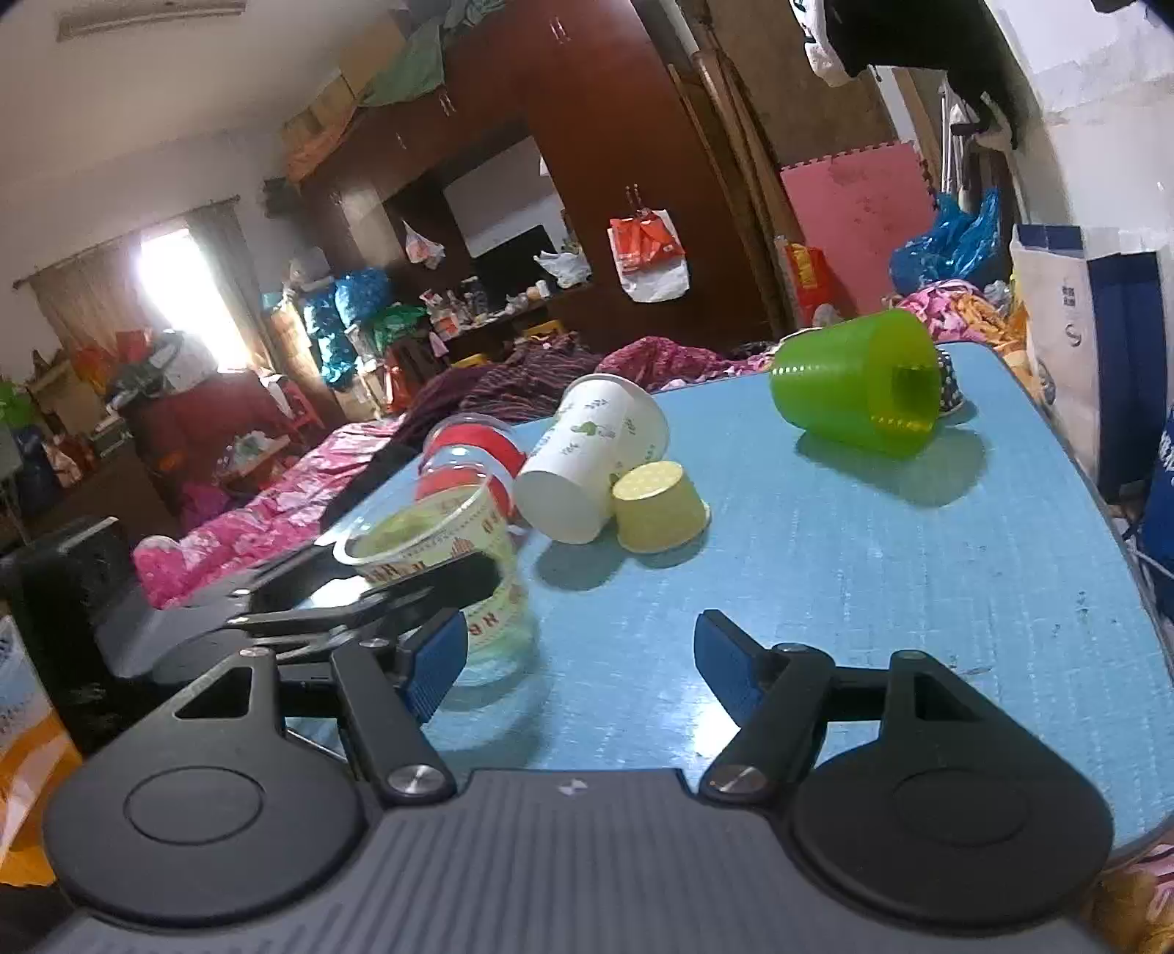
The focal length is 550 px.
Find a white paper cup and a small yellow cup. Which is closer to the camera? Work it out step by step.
White paper cup: at (609, 428), depth ≈ 28.8 cm
Small yellow cup: at (662, 511), depth ≈ 25.4 cm
Depths: 25.4 < 28.8
Closer: small yellow cup
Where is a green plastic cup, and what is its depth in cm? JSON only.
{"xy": [862, 382], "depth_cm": 22.7}
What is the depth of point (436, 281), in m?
3.21
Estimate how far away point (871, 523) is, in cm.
21.2
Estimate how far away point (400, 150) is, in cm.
265.4
